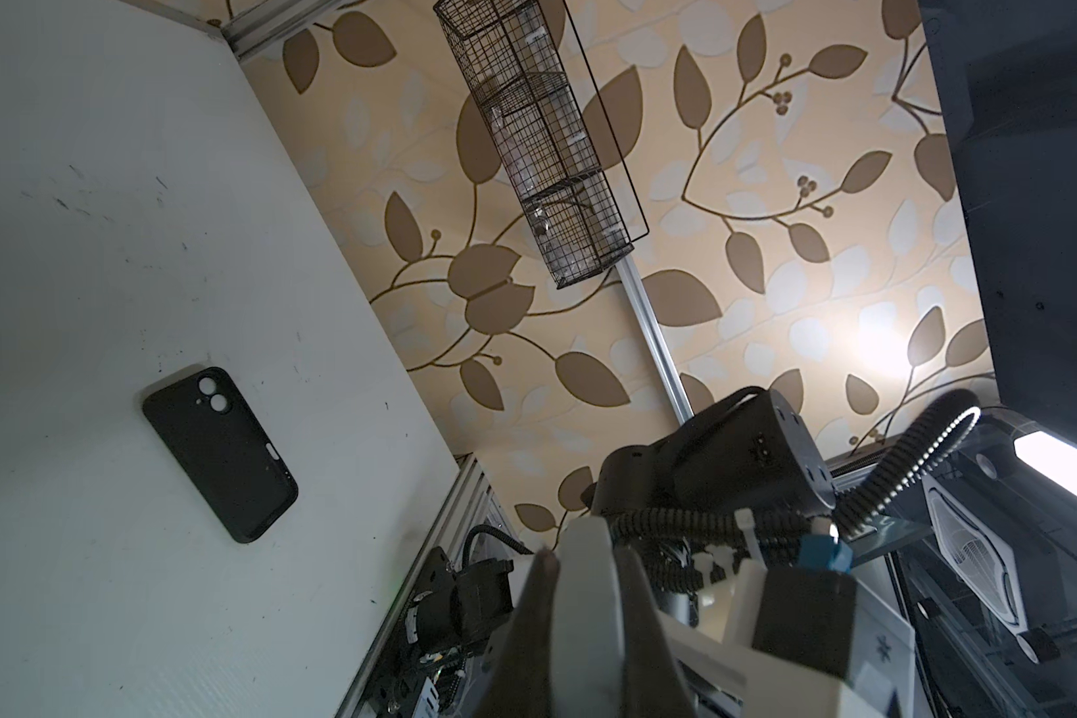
The phone length? About 15.1 cm, I think.
